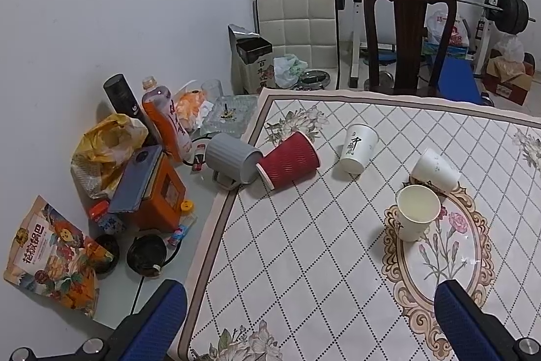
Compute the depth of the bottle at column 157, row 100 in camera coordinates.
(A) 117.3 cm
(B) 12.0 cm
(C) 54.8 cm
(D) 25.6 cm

C

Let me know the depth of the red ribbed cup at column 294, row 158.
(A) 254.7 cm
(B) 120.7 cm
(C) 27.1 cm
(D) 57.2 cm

D

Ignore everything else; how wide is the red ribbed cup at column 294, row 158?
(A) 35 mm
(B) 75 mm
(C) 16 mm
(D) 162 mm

B

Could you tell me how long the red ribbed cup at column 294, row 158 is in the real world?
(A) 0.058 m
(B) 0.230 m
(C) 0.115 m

C

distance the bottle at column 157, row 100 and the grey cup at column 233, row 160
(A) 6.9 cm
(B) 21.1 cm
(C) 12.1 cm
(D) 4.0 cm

B

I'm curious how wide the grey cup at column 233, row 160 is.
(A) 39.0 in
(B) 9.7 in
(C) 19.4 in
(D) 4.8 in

D

